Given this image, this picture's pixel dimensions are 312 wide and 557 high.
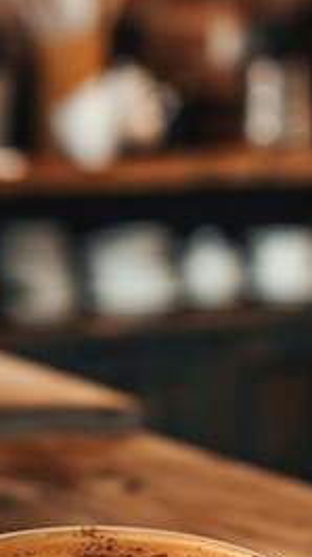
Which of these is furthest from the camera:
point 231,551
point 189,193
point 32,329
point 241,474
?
point 189,193

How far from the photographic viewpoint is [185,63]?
15.0ft

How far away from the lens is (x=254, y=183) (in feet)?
13.0

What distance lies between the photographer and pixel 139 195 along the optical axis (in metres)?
4.14

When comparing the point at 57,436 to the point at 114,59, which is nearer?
the point at 57,436

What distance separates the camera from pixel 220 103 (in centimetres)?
452

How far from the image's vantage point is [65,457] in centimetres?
137

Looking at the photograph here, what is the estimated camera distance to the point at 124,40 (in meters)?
4.36

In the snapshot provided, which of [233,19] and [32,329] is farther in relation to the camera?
[233,19]

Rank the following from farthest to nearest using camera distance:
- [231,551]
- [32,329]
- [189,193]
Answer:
[189,193], [32,329], [231,551]

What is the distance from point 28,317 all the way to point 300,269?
0.84 meters

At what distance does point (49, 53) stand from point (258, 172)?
63cm

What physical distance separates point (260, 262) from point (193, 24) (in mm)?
843

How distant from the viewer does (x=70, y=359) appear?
369 cm

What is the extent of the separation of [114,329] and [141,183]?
1.19 ft

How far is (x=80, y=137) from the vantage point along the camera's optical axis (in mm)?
3948

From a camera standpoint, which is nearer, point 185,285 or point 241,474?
point 241,474

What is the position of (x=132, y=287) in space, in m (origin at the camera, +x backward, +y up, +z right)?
(-3.87, -0.02, -0.06)

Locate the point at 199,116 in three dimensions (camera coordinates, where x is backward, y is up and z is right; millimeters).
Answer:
(-4355, 450, 122)

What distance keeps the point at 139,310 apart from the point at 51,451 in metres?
2.48

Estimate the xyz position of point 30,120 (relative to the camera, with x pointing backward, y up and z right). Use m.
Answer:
(-4.04, 0.41, -0.33)

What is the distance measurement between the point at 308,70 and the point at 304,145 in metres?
0.23

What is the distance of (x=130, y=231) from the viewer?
161 inches
